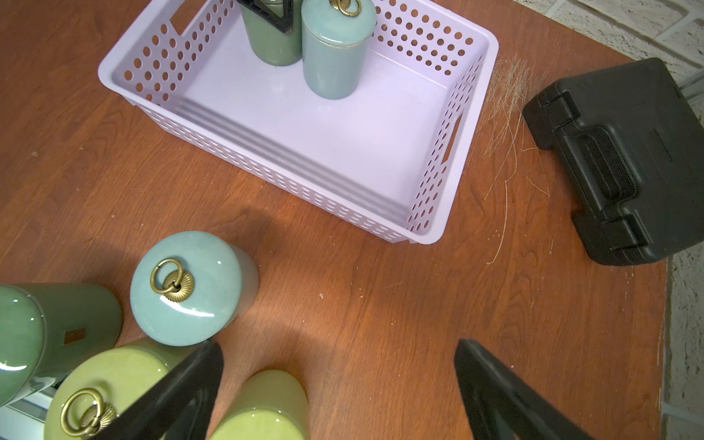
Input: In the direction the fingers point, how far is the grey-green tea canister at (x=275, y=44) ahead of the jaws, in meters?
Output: roughly 0.287 meters
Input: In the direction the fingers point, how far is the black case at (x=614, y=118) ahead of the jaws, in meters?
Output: roughly 0.261 meters
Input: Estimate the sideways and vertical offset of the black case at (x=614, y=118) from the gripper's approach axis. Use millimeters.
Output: right 335 millimeters, up 53 millimeters
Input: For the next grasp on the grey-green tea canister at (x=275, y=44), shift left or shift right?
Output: left
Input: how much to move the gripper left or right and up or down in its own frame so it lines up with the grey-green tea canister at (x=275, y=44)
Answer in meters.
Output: left 0.081 meters, up 0.127 meters
